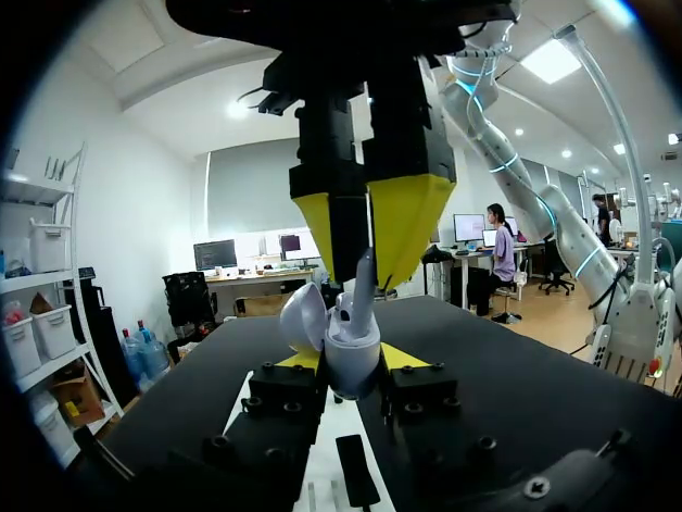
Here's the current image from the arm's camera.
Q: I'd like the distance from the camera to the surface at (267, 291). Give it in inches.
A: 100.3 in
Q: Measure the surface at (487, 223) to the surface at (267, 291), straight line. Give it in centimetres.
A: 301.1 cm
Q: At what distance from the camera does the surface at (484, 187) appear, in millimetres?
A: 2889 mm
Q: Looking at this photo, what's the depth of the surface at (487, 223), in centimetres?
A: 269.5 cm
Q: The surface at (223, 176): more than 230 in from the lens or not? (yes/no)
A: No
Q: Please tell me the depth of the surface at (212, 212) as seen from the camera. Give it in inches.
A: 105.4 in
